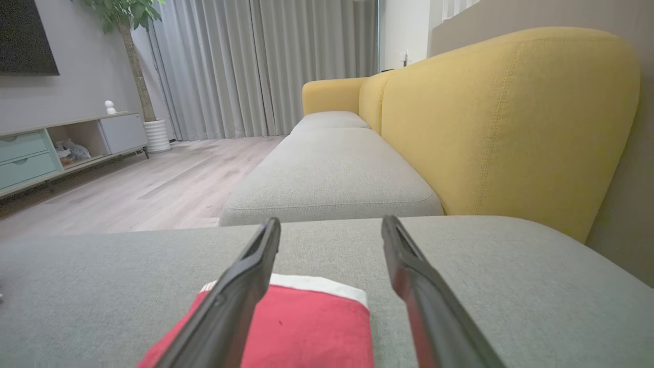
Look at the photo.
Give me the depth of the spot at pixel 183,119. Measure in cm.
Roughly 345.4 centimetres.
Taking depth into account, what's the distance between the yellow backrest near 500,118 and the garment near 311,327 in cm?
Roughly 50.2 centimetres.
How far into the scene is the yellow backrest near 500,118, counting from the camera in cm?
Roughly 46.5 centimetres.
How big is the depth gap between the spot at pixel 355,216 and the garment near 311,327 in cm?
Roughly 40.4 centimetres.
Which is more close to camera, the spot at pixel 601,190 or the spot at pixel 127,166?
The spot at pixel 601,190.
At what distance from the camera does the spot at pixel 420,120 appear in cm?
Roughly 81.6 centimetres.
